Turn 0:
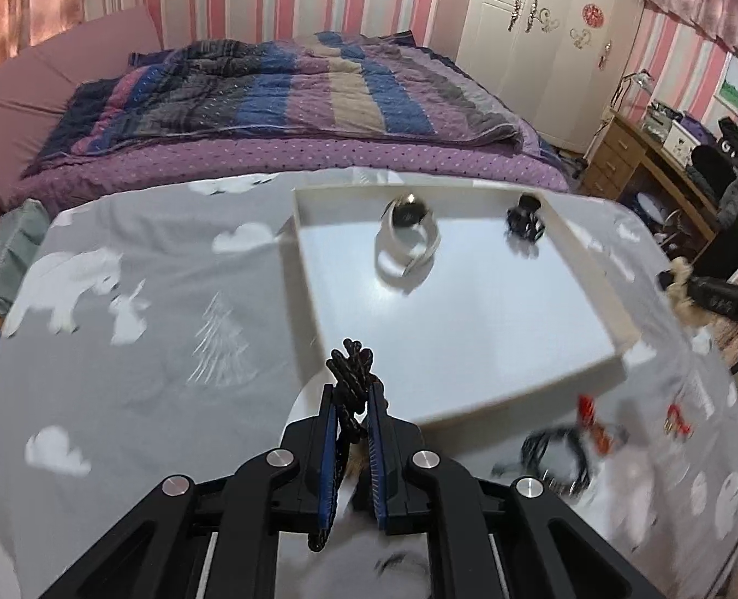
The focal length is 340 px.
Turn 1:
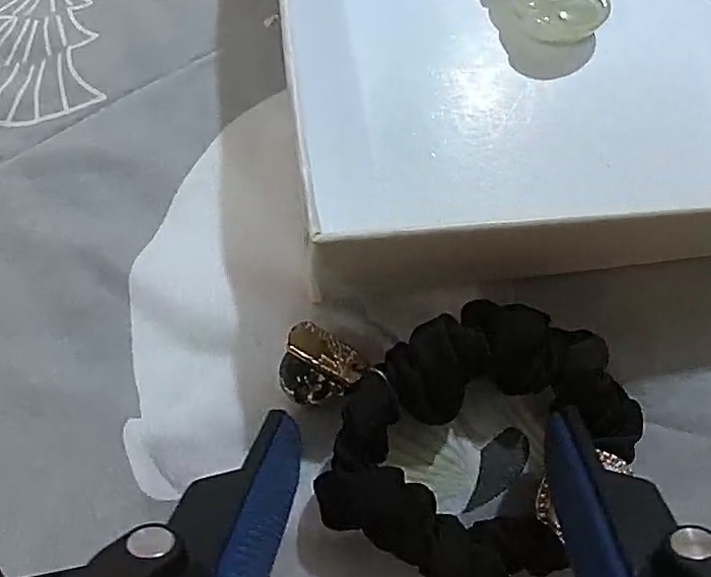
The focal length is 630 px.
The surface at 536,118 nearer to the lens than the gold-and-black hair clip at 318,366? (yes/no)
No
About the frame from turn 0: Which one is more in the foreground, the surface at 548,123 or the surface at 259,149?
The surface at 259,149
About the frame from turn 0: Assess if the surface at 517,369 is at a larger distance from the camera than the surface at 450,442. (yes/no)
Yes
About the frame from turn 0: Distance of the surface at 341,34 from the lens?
76.9 inches
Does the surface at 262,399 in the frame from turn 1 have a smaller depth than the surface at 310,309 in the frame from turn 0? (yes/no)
Yes
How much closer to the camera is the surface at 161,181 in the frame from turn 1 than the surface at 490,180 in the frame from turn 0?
35.9 inches
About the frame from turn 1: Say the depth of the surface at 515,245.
4.7 inches
